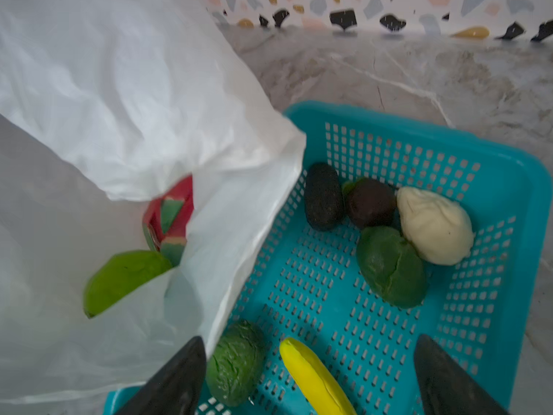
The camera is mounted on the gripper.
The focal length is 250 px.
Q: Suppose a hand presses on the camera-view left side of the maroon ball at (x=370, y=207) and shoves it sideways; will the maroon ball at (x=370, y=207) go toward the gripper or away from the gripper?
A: away from the gripper
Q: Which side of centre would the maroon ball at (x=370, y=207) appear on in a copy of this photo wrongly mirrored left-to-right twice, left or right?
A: right
